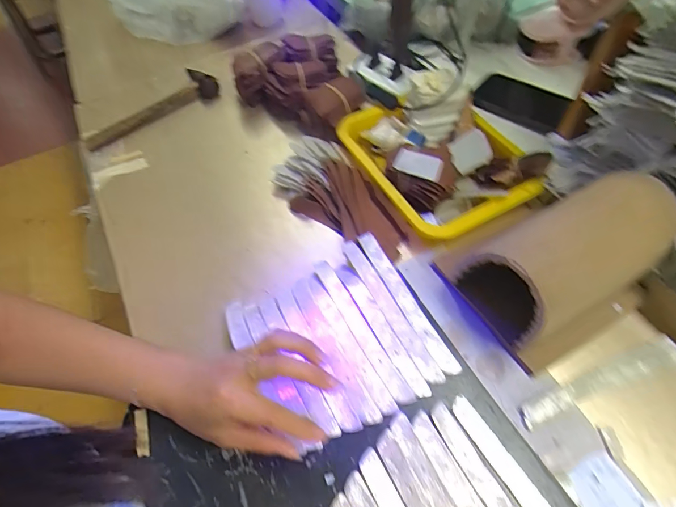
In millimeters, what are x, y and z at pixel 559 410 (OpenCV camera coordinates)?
(218, 155, 383)

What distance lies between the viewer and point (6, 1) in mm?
1981

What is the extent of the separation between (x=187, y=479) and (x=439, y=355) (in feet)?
0.823

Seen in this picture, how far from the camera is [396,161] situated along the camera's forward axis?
0.495m

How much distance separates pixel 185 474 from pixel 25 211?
5.518 feet

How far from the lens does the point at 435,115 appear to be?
566 millimetres

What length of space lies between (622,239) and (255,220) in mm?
422

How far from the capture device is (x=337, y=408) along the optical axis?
0.355m

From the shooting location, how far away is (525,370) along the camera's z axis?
1.350 feet

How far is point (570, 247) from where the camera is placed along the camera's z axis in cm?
36.7

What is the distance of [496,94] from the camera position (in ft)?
2.096

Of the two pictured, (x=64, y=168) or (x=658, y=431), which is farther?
(x=64, y=168)

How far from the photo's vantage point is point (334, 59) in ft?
2.177

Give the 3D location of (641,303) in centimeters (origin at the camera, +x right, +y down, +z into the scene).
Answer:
(34.1, 5.6, 43.6)

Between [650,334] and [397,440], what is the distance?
1.025ft

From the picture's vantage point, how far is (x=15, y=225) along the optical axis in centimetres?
150.8

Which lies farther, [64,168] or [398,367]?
[64,168]

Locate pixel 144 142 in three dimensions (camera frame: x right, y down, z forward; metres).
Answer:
(-0.320, -0.185, 0.644)

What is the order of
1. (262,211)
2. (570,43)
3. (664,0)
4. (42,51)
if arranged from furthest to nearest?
(42,51)
(570,43)
(262,211)
(664,0)

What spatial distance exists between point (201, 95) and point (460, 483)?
2.312 feet

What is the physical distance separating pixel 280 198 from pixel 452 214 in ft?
0.786

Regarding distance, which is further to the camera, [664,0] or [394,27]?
[394,27]

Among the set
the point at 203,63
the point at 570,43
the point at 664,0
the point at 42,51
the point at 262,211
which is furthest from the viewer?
the point at 42,51
